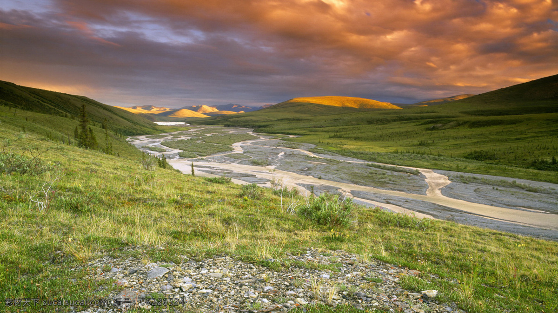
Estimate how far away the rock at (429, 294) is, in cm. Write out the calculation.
Opposite edges: (420, 292), (437, 292)
Real size ≈ 33.8 cm
Size in the image = 437 − 420 = 17 px
Focal length ≈ 250 px
Distance = focal length × real size / size in the image = 250 × 33.8 / 17 = 497.1 cm
